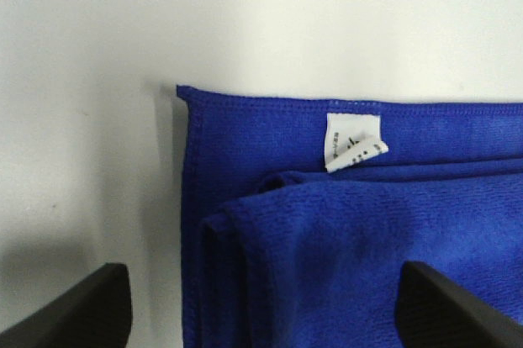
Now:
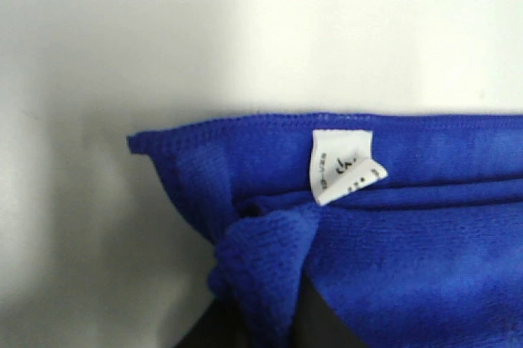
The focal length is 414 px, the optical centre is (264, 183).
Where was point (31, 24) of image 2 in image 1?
[80, 34]
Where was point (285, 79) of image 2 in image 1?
[293, 73]
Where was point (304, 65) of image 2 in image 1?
[310, 60]
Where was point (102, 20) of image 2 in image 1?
[136, 28]
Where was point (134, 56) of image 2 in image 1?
[163, 57]
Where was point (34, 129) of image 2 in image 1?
[83, 119]
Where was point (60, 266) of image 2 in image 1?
[106, 234]
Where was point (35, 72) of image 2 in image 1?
[84, 73]
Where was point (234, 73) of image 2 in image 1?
[247, 69]
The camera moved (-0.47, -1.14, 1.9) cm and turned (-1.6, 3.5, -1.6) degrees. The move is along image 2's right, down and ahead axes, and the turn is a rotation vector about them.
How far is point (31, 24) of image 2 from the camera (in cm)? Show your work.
In image 1: (80, 34)
Lens distortion: small
Corrected for the turn = (80, 34) rotated by (1.6, -3.5, 1.6) degrees = (51, 10)
Parallax in x = 51 - 31 = 20 px
Pixels from centre = 51 - 264 = -213 px
Depth = (focal length * move right - pixels from centre * move ahead) / parallax = (414 * (-0.47) - (-213) * 1.9) / 20 = (-194.58 - (-404.7)) / 20 = 210.12 / 20 = 10.5 cm
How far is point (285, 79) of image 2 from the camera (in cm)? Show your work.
In image 1: (293, 73)
Lens distortion: small
Corrected for the turn = (293, 73) rotated by (1.6, -3.5, 1.6) degrees = (271, 61)
Parallax in y = 61 - 79 = -18 px
Pixels from centre = 61 - 183 = -122 px
Depth = (focal length * move down - pixels from centre * move ahead) / parallax = (414 * (-1.14) - (-122) * 1.9) / (-18) = (-471.96 - (-231.8)) / (-18) = -240.16 / (-18) = 13.3 cm
